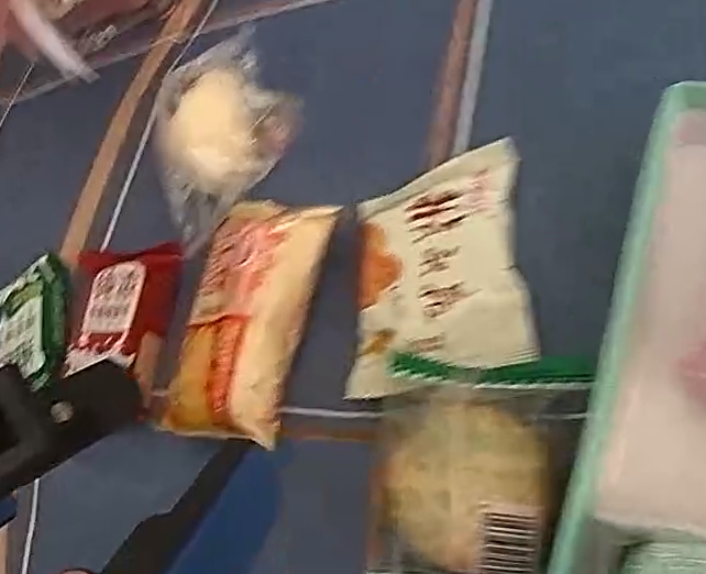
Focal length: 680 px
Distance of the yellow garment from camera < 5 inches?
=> I can't answer that: there isn't a yellow garment in the photo.
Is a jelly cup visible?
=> No
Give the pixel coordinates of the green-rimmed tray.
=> (633, 261)
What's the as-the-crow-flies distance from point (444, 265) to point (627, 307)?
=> Approximately 2.7 inches.
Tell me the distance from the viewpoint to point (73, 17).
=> Looks like 18.4 inches.
